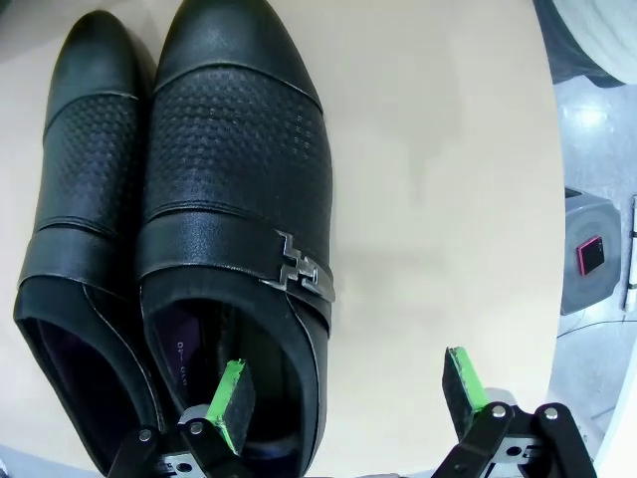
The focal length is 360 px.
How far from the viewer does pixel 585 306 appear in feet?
2.361

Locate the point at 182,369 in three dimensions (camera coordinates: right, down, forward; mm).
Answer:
(-57, 52, 141)

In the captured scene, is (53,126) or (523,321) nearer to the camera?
(53,126)

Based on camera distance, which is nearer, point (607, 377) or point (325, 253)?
point (325, 253)

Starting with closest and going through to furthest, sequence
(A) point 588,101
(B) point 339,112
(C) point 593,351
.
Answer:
(B) point 339,112 → (A) point 588,101 → (C) point 593,351

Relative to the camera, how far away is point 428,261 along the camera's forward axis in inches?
8.38

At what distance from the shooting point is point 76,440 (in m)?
0.250

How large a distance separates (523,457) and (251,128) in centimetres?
15.7

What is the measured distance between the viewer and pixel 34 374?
237 mm

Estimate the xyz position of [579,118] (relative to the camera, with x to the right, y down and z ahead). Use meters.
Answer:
(0.953, -0.470, 1.002)

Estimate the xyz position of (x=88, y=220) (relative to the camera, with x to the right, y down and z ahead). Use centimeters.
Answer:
(-9.8, -1.2, 13.3)

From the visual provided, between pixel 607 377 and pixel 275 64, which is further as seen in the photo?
pixel 607 377

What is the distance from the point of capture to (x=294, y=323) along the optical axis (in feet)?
0.430

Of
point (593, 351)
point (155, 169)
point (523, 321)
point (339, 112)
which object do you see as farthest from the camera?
point (593, 351)

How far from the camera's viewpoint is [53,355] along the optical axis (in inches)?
5.60

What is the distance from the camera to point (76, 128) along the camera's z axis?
0.146 m

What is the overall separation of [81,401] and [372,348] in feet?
0.582

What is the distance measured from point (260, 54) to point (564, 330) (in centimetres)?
148.8

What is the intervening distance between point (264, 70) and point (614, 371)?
6.256ft

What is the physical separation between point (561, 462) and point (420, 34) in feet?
0.719

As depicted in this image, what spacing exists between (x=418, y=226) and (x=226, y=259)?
0.423ft

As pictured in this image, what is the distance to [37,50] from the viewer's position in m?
0.183

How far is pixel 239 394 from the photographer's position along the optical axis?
0.122 m
